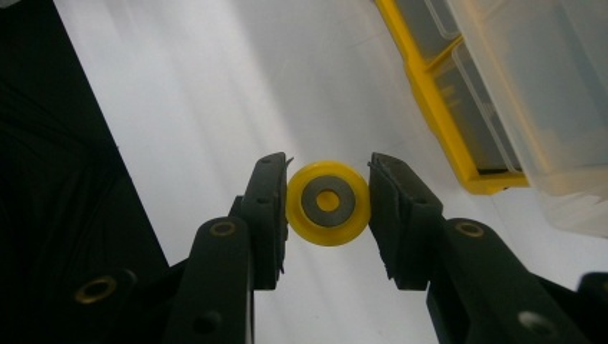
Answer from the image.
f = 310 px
Who's closer to the camera, the small yellow wheel @ [329, 202] or the spot at pixel [25, 88]?
1) the spot at pixel [25, 88]
2) the small yellow wheel @ [329, 202]
-> 2
Depth ordering question: the spot at pixel [542, 50] in front of the spot at pixel [373, 214] relative to the camera?
1) No
2) Yes
-> 1
Quick one: depth of the spot at pixel [522, 235]?
1) 34.2 cm
2) 18.0 cm
-> 1
